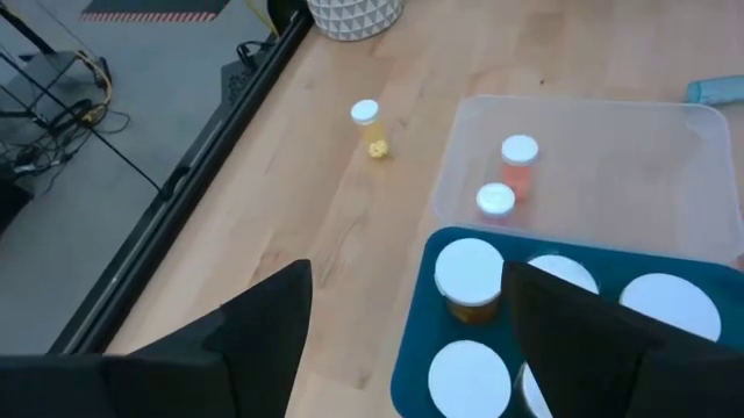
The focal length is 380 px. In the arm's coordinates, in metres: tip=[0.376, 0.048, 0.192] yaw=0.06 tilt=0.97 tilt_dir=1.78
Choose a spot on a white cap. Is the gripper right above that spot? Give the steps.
White cap: at (469, 372)
Where the gripper would land: (440, 371)
Error right in the picture ≈ 0.016 m
Error up in the picture ≈ -0.001 m
Picture right, in the arm's axes = (cos(yaw), sin(yaw)) = (cos(0.06), sin(0.06)) = (0.998, 0.060)
Picture up, in the arm's axes = (-sin(yaw), cos(yaw)) = (-0.060, 0.998)
Move = error right × picture right + error up × picture up = 0.016 × (0.998, 0.060) + (-0.001) × (-0.060, 0.998) = (0.016, 0.000) m
Goal = tip + move = (0.376, 0.048) + (0.016, 0.000) = (0.392, 0.048) m
Length of the move = √(0.016² + 0.000²) = 0.016 m
Lined up (within 0.02 m)? 0.016 < 0.02, so yes
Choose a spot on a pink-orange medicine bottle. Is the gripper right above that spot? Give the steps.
Pink-orange medicine bottle: at (520, 149)
Where the gripper would land: (440, 371)
Error right in the picture ≈ 0.075 m
Error up in the picture ≈ 0.156 m
Picture right, in the arm's axes = (cos(yaw), sin(yaw)) = (cos(0.06), sin(0.06)) = (0.998, 0.060)
Picture up, in the arm's axes = (-sin(yaw), cos(yaw)) = (-0.060, 0.998)
Move = error right × picture right + error up × picture up = 0.075 × (0.998, 0.060) + 0.156 × (-0.060, 0.998) = (0.065, 0.160) m
Goal = tip + move = (0.376, 0.048) + (0.065, 0.160) = (0.441, 0.208) m
Length of the move = √(0.065² + 0.160²) = 0.173 m
Lined up (within 0.02 m)? 0.173 ≥ 0.02, so no
